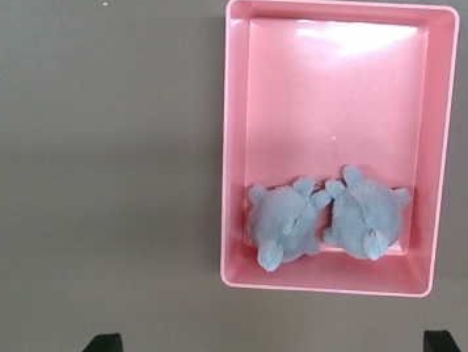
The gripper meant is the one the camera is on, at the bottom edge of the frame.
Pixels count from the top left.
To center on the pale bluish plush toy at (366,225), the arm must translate right.
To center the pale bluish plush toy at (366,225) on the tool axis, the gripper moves 8 centimetres right and 7 centimetres down.
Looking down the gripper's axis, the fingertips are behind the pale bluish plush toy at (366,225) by 42 centimetres.
